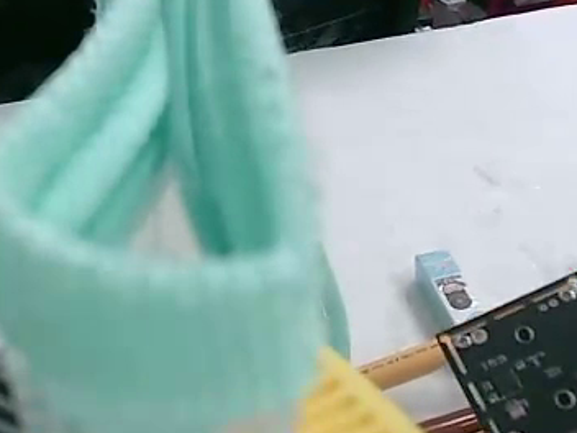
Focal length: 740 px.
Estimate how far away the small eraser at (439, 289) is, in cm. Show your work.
Real size: about 2.1 cm
Edges: (422, 298), (463, 277)
Size in pixels = sqrt((463 - 422)^2 + (298 - 277)^2) = 46 px
Distance = focal length * real size / size in pixels = 740 * 2.1 / 46 = 33.8 cm
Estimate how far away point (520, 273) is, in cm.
35.3
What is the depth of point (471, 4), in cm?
212.2
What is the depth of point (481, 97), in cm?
48.2
